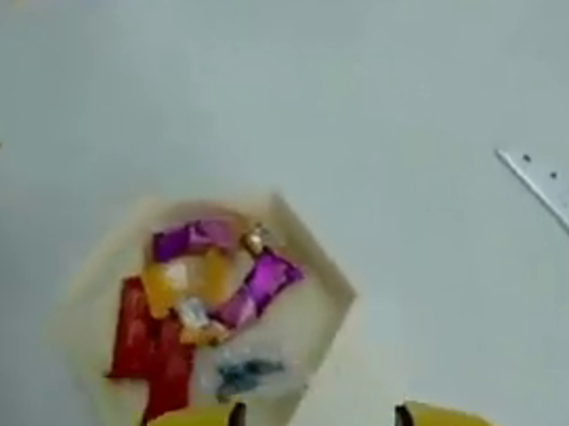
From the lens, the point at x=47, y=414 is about 28.3 centimetres away.
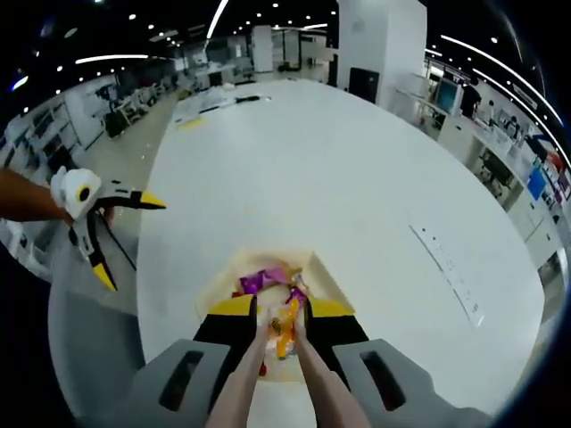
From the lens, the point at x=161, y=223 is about 37.5 centimetres away.
